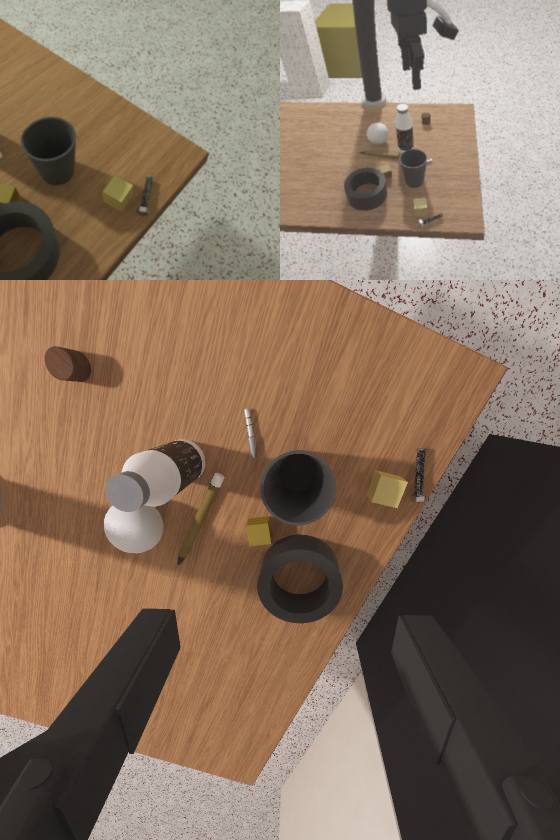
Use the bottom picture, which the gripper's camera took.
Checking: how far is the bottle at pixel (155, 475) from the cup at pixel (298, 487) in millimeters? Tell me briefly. The 3D distance between the bottle at pixel (155, 475) and the cup at pixel (298, 487) comes to 178mm.
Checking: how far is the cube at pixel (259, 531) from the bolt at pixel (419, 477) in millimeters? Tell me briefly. The 3D distance between the cube at pixel (259, 531) and the bolt at pixel (419, 477) comes to 198mm.
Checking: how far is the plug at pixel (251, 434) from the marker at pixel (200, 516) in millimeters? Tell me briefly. The 3D distance between the plug at pixel (251, 434) and the marker at pixel (200, 516) comes to 118mm.
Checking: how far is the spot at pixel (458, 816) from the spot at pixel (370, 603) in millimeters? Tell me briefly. The 3D distance between the spot at pixel (458, 816) and the spot at pixel (370, 603) comes to 679mm.
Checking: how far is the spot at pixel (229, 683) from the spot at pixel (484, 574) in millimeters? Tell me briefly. The 3D distance between the spot at pixel (229, 683) and the spot at pixel (484, 574) comes to 619mm.
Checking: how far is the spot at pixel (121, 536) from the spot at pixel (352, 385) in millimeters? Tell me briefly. The 3D distance between the spot at pixel (121, 536) and the spot at pixel (352, 385) comes to 304mm.
